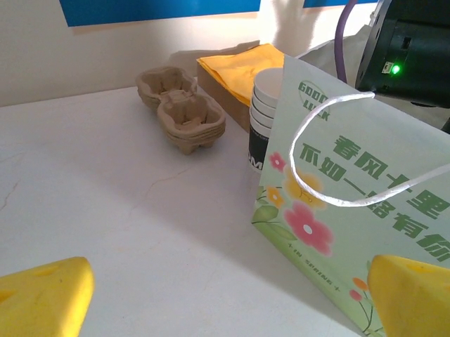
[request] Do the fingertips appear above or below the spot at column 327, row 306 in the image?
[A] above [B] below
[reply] A
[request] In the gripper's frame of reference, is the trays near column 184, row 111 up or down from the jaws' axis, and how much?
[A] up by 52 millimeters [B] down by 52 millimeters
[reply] B
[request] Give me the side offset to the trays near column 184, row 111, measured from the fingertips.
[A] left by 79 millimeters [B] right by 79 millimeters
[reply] A
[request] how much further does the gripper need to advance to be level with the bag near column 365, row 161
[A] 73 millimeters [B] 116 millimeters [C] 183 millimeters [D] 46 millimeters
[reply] B
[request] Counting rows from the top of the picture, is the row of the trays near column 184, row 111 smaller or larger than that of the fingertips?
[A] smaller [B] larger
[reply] A
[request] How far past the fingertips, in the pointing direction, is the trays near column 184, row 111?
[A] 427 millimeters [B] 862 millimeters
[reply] A
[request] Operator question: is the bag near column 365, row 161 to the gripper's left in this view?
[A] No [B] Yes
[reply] A
